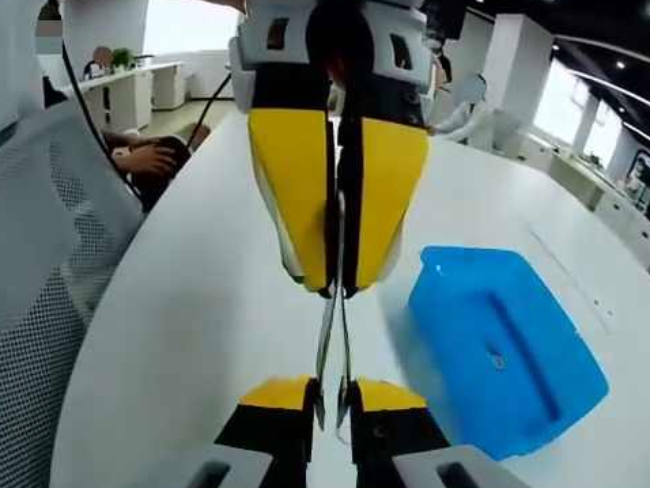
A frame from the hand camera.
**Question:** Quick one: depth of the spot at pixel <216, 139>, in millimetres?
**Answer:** Roughly 483mm from the viewpoint.

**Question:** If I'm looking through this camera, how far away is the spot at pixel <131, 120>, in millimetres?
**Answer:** 2543mm or so.

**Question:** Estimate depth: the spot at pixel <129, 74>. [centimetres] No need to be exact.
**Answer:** Roughly 216cm.

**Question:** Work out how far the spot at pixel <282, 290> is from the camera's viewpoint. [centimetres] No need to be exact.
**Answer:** 23cm, roughly.

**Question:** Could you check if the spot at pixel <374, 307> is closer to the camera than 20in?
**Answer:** yes

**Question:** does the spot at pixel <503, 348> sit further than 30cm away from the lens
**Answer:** no

